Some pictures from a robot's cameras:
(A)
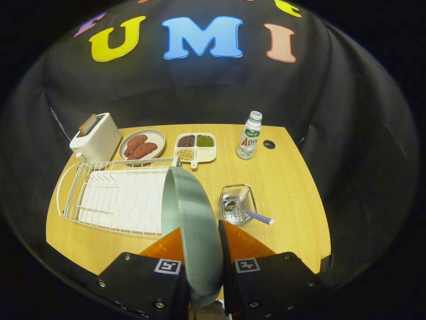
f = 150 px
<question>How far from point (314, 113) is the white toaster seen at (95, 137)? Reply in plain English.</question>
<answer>Straight-line distance, the white toaster seen at (95, 137) to point (314, 113): 109.4 centimeters.</answer>
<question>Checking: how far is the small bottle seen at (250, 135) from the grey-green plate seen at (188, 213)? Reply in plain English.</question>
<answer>The distance from the small bottle seen at (250, 135) to the grey-green plate seen at (188, 213) is 38.6 centimeters.</answer>
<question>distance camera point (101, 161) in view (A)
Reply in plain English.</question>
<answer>The camera's distance to point (101, 161) in view (A) comes out to 42.7 centimeters.</answer>
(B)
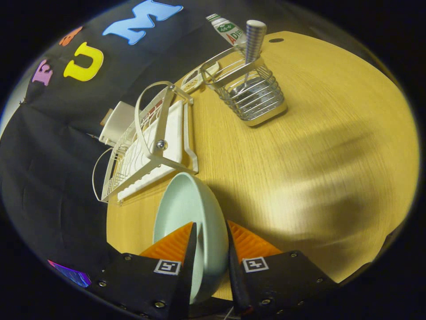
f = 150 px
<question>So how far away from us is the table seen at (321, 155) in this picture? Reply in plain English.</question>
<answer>From where the picture was taken, the table seen at (321, 155) is about 12.9 centimeters away.</answer>
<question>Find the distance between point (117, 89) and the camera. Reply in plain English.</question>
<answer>In this image, the depth of point (117, 89) is roughly 60.4 centimeters.</answer>
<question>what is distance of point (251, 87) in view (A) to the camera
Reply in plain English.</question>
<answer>The depth of point (251, 87) in view (A) is 61.3 centimeters.</answer>
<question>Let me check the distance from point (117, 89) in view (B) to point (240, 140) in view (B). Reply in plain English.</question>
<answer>The distance separating point (117, 89) in view (B) and point (240, 140) in view (B) is roughly 82.7 centimeters.</answer>
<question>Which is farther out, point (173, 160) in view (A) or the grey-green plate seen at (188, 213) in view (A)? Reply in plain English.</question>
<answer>Between point (173, 160) in view (A) and the grey-green plate seen at (188, 213) in view (A), the object deeper in the scene is point (173, 160) in view (A).</answer>
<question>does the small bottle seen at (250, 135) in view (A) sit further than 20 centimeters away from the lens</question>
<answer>Yes.</answer>
